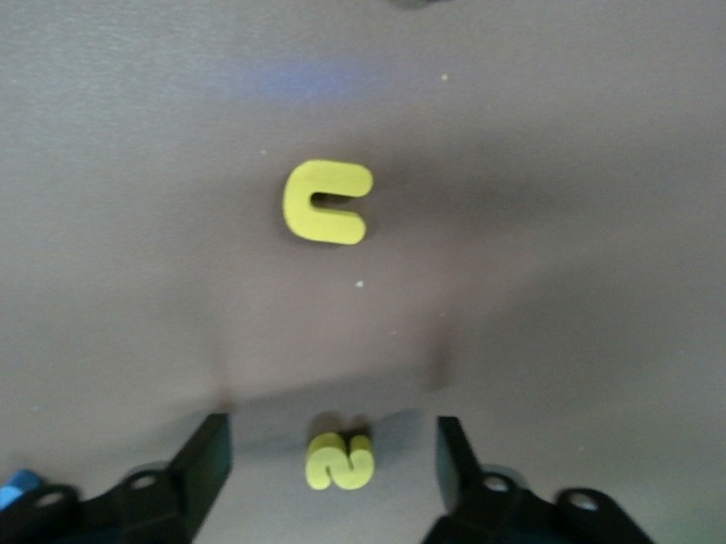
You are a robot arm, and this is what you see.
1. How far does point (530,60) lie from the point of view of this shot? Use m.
Roughly 0.127 m from the viewpoint.
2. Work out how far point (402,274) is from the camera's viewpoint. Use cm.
Roughly 14.5 cm from the viewpoint.
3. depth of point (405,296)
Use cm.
Looks like 14.8 cm.
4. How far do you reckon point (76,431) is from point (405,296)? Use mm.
That's roughly 126 mm.
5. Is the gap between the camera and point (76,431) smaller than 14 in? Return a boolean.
True
